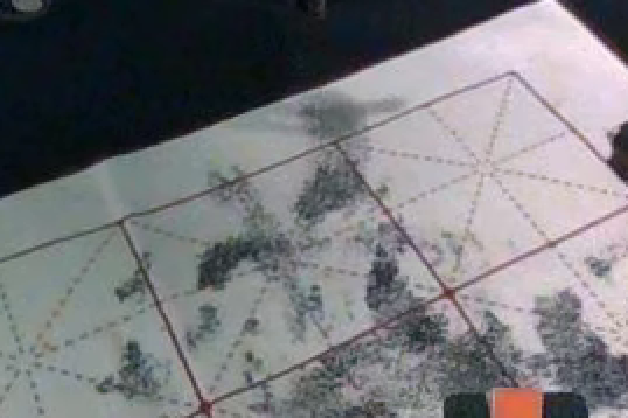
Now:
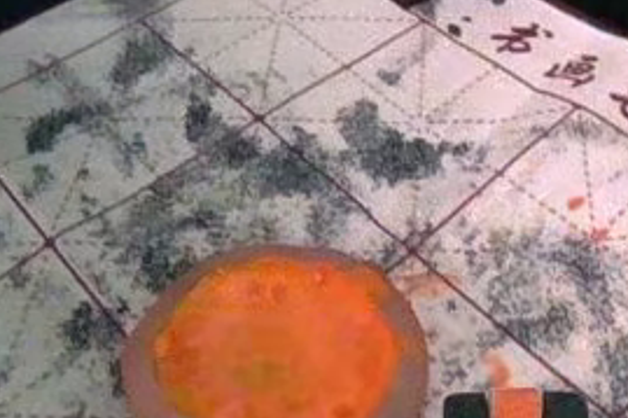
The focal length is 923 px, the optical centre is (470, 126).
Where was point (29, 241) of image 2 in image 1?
[183, 401]
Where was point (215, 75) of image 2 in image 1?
[407, 228]
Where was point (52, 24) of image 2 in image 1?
[243, 131]
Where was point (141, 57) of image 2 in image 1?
[330, 189]
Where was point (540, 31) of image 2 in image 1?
out of view
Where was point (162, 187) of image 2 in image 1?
[333, 361]
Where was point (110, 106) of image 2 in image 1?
[291, 244]
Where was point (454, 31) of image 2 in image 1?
out of view
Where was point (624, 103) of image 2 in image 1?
out of view
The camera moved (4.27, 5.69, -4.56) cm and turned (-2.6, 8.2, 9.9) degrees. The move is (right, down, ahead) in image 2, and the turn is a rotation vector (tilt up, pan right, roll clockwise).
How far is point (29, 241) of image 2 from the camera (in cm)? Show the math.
In image 1: (183, 401)
Lens distortion: small
Corrected for the turn = (183, 401) rotated by (2.6, -8.2, -9.9) degrees = (88, 428)
Disparity in y = 428 − 241 = 187 px
Pixels from centre = 428 − 126 = 302 px
Depth = (focal length × move down − pixels from centre × move ahead) ÷ disparity = (923 × 5.69 − 302 × (-4.56)) ÷ 187 = (5251.87 − (-1377.12)) ÷ 187 = 6628.99 ÷ 187 = 35.4 cm
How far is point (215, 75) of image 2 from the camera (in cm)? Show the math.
In image 1: (407, 228)
Lens distortion: small
Corrected for the turn = (407, 228) rotated by (2.6, -8.2, -9.9) degrees = (289, 208)
Disparity in y = 208 − 75 = 133 px
Pixels from centre = 208 − 126 = 82 px
Depth = (focal length × move down − pixels from centre × move ahead) ÷ disparity = (923 × 5.69 − 82 × (-4.56)) ÷ 133 = (5251.87 − (-373.92)) ÷ 133 = 5625.79 ÷ 133 = 42.3 cm
